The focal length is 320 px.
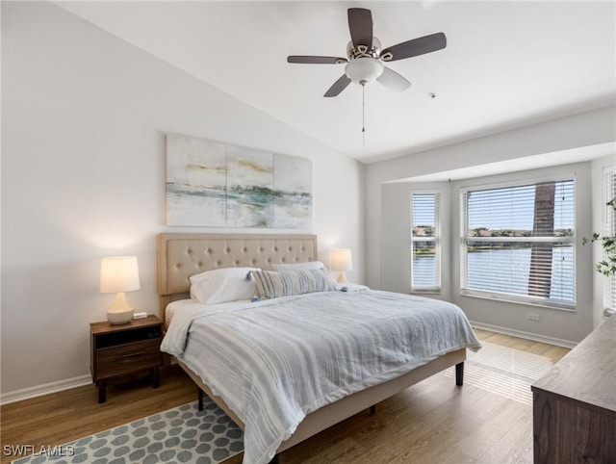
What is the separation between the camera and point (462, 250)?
4914 millimetres

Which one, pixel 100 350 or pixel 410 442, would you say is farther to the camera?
pixel 100 350

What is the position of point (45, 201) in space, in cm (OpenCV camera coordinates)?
(-221, -26, 271)

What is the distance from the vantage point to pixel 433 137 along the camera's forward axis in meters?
4.02

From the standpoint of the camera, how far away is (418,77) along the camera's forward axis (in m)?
2.94

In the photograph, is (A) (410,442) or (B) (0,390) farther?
(B) (0,390)

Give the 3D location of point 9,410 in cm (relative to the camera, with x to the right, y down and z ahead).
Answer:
(-227, 136, 245)

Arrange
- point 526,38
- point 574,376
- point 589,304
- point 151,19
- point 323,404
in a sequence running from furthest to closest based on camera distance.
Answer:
point 589,304 → point 151,19 → point 526,38 → point 323,404 → point 574,376

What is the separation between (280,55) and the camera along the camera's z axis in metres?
2.95

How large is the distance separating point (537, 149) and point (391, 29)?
2.12 metres

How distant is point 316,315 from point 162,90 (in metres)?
2.72

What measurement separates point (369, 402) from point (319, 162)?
327cm

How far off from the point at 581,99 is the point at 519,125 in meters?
0.59

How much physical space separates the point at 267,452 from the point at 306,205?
3.19 m

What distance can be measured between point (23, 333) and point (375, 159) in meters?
4.56

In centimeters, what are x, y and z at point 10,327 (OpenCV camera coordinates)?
(-239, 77, 258)

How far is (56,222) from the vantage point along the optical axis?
2754mm

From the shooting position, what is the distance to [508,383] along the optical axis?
286 cm

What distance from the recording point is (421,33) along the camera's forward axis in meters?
2.44

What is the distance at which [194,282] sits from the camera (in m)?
3.23

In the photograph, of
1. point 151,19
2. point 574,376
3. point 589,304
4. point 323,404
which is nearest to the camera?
point 574,376

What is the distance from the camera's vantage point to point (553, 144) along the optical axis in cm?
326

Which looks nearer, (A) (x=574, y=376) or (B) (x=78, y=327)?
(A) (x=574, y=376)
